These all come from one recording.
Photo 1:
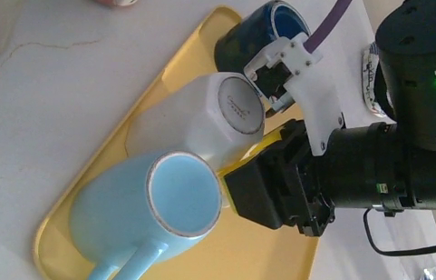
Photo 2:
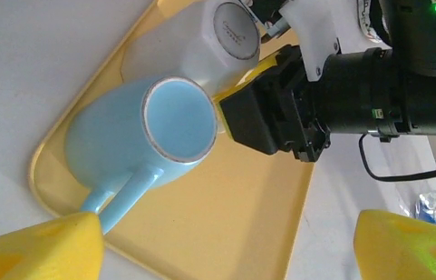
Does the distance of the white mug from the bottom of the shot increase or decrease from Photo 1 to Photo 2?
increase
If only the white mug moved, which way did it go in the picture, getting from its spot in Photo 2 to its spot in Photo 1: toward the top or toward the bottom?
toward the bottom
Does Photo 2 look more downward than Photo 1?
yes
